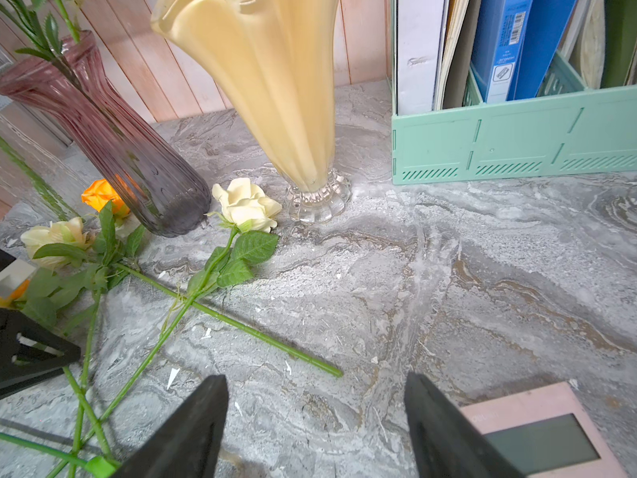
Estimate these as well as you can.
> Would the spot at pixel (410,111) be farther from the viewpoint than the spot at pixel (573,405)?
Yep.
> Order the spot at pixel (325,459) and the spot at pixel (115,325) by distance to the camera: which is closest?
The spot at pixel (325,459).
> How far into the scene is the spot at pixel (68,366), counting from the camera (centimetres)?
Roughly 31.1 cm.
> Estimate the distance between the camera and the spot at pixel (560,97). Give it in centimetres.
Roughly 23.3 cm.
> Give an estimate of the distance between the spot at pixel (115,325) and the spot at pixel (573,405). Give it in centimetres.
Roughly 45.3 cm.
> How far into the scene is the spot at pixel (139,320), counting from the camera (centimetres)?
Roughly 32.9 cm.
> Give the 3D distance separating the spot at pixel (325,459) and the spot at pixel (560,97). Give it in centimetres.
Roughly 34.6 cm.
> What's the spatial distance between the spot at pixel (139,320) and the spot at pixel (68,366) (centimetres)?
Roughly 8.5 cm.
